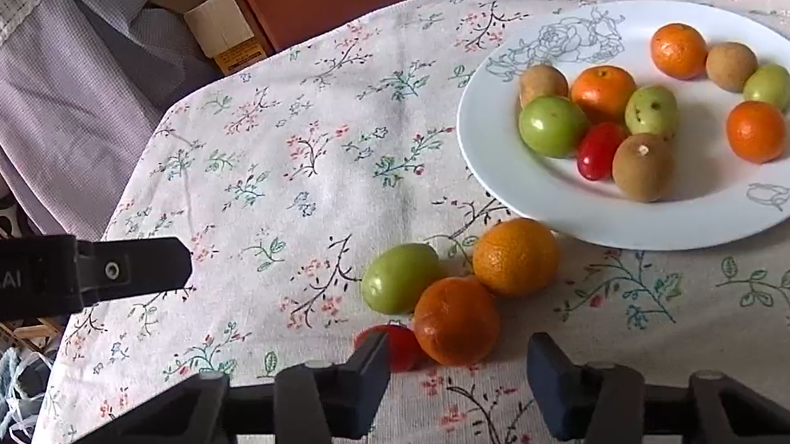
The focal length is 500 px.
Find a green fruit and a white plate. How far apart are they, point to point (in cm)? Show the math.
Green fruit: at (395, 282), depth ≈ 19.8 cm
White plate: at (721, 197), depth ≈ 18.8 cm
Difference in the image plane ≈ 14.0 cm
Depth difference = 19.8 - 18.8 = 1.0 cm
Total distance = √(difference in the image plane² + depth difference²) = √(14.0² + 1.0²) = 14.0 cm
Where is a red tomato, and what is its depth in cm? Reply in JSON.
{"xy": [598, 145], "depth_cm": 21.2}
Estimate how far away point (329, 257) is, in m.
0.25
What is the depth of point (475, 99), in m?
0.27
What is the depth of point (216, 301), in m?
0.25
